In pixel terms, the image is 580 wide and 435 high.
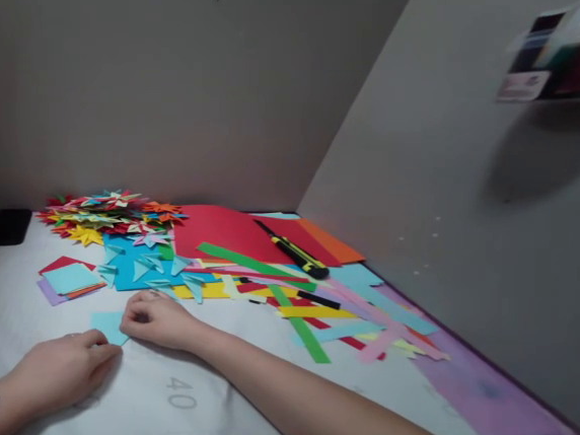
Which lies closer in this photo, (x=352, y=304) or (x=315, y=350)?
(x=315, y=350)

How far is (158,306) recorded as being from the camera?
365 millimetres

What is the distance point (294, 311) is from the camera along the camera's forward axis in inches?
20.26

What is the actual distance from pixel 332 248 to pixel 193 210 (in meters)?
0.290

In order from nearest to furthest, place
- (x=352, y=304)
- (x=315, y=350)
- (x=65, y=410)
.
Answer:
(x=65, y=410)
(x=315, y=350)
(x=352, y=304)

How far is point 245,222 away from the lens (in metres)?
0.741

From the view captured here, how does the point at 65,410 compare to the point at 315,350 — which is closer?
the point at 65,410

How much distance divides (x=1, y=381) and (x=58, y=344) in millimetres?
69

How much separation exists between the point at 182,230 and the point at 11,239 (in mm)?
345

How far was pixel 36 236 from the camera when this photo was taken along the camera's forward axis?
490mm

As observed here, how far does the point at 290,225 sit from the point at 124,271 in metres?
0.433

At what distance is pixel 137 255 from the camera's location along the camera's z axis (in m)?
0.516

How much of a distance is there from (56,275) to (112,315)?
13.7 cm

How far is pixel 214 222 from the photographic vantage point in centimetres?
70.1

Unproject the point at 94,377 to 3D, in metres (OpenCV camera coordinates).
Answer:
(-0.174, 0.216, 0.263)

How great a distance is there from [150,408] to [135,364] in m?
0.066

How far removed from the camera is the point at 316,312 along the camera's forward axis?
53.3 cm

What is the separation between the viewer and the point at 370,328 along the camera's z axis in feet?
1.779

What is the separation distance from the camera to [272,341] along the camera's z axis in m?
0.444

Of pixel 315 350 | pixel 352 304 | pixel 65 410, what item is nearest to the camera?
pixel 65 410

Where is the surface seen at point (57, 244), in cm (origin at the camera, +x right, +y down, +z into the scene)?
(-39.3, 5.9, 48.2)

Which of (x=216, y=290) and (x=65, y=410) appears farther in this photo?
(x=216, y=290)

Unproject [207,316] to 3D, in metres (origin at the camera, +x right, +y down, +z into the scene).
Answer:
(-0.099, 0.185, 0.445)
